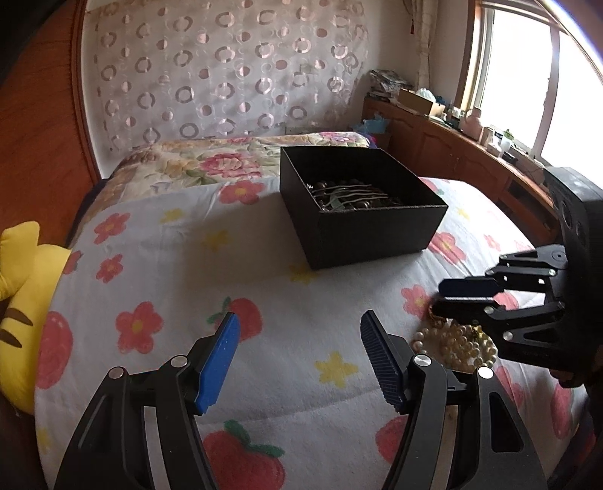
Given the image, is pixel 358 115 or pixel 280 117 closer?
pixel 280 117

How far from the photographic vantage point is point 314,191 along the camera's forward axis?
0.765ft

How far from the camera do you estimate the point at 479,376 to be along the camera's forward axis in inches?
2.22

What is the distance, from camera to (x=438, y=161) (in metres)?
1.293

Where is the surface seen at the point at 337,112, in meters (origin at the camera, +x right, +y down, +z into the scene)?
(0.333, -1.305, 1.804)

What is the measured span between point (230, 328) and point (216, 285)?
0.075 m

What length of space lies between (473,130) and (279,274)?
1.762m

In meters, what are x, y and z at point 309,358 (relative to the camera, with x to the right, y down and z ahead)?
(0.005, 0.064, 0.137)

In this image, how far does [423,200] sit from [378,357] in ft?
0.574

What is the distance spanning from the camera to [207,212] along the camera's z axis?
0.756 feet

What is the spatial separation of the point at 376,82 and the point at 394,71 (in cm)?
31.0

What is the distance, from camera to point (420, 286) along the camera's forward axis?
184 mm

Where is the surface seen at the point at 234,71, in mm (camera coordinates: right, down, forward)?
(-518, -1427, 1317)

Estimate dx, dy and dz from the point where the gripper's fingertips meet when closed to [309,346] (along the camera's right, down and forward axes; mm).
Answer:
(6, 24, 13)

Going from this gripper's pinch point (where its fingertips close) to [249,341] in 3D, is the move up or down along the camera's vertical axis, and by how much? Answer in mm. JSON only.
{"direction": "down", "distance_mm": 21}

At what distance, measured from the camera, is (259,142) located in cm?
110.8

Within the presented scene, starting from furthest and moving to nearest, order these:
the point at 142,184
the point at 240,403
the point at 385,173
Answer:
the point at 142,184 > the point at 385,173 > the point at 240,403

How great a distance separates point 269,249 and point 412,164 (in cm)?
173.8

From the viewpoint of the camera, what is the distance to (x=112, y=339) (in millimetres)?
123

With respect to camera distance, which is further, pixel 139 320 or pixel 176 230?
pixel 176 230

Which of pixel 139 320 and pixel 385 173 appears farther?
pixel 385 173

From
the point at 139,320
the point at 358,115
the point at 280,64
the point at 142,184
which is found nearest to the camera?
the point at 139,320

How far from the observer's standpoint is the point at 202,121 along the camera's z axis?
1530mm

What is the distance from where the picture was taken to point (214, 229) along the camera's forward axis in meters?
0.213

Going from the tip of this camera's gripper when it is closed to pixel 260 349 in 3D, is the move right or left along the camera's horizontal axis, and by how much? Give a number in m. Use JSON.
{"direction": "left", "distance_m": 0.025}

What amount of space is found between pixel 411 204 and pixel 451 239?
0.245 feet

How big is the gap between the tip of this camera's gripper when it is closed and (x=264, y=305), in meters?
0.041
